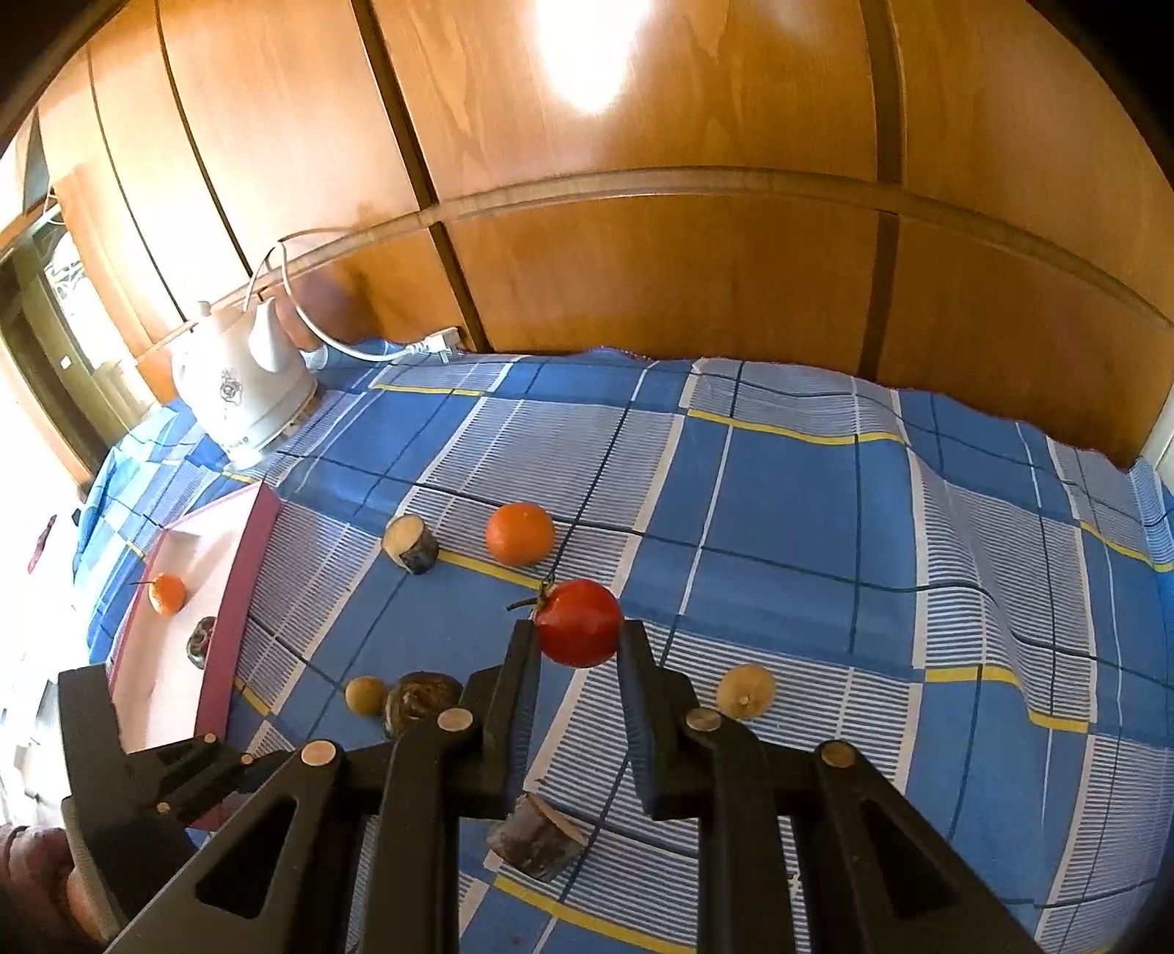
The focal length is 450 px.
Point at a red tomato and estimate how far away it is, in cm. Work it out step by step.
Position in the image: (580, 617)
Edge pixels: (568, 664), (587, 579)
Size in the image = √((587 - 568)² + (664 - 579)²) = 87 px
Physical size ≈ 2.5 cm
Depth = focal length · physical size / size in the image = 450 · 2.5 / 87 = 12.9 cm
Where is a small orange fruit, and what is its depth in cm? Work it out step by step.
Position in the image: (519, 531)
Edge pixels: (485, 534), (554, 534)
Size in the image = 554 - 485 = 69 px
Physical size ≈ 3.8 cm
Depth = focal length · physical size / size in the image = 450 · 3.8 / 69 = 24.8 cm
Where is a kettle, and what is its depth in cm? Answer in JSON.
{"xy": [246, 382], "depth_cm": 36.2}
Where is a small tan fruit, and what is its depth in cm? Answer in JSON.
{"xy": [748, 687], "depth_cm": 17.4}
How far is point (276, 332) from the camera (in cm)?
36.0
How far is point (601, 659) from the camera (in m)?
0.125
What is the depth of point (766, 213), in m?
0.251
